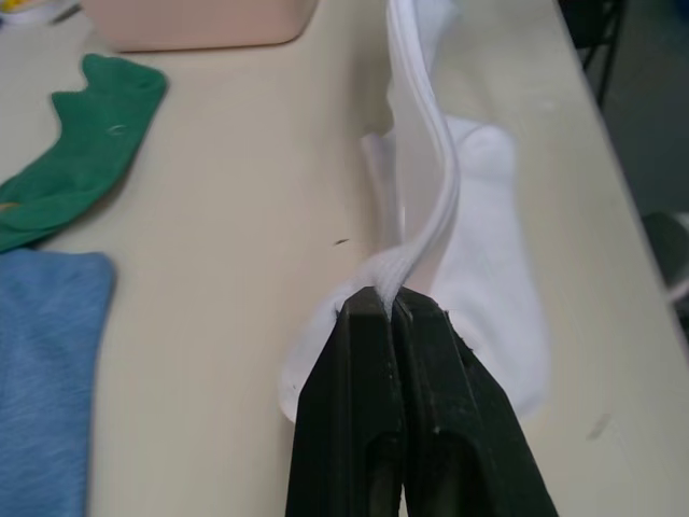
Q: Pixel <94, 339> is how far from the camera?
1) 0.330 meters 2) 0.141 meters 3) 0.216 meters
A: 3
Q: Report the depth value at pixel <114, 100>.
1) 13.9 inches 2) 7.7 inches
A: 1
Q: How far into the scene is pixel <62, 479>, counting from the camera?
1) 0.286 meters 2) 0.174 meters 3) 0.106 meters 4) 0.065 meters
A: 2
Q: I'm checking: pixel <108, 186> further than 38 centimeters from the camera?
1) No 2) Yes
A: 1
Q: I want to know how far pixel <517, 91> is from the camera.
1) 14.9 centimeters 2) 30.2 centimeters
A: 2
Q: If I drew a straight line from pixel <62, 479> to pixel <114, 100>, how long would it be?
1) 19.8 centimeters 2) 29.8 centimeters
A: 2
